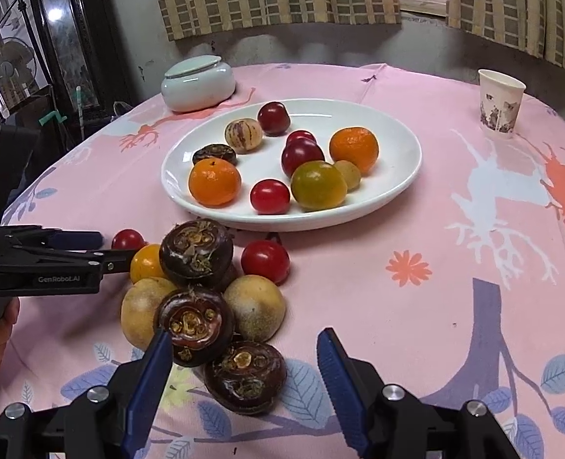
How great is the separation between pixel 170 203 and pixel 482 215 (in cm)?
29.8

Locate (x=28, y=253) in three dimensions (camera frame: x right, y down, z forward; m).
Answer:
(-0.152, 0.010, 0.133)

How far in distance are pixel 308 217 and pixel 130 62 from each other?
1637 millimetres

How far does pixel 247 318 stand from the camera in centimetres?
15.9

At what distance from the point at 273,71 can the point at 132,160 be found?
380 millimetres

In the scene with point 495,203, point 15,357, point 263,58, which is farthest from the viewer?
point 263,58

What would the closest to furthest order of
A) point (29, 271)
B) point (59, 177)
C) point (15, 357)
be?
point (29, 271), point (15, 357), point (59, 177)

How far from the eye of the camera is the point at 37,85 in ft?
4.367

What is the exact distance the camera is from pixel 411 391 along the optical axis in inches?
5.37

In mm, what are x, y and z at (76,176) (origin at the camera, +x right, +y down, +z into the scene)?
(-308, -89, 374)

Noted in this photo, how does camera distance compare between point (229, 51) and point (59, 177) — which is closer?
point (59, 177)

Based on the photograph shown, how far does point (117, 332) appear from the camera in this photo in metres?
0.183

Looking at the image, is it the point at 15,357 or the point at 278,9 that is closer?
the point at 15,357

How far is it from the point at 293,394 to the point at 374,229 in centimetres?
13.9

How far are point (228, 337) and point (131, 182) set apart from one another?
0.271m

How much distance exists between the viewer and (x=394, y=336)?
0.536ft

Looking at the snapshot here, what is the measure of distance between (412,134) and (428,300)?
0.174 meters

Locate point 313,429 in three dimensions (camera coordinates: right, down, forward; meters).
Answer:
(0.019, 0.102, 0.129)

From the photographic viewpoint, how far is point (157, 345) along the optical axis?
0.097 m

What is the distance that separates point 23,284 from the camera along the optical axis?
4.84 inches

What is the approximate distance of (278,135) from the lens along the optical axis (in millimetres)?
357

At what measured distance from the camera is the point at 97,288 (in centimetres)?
15.9
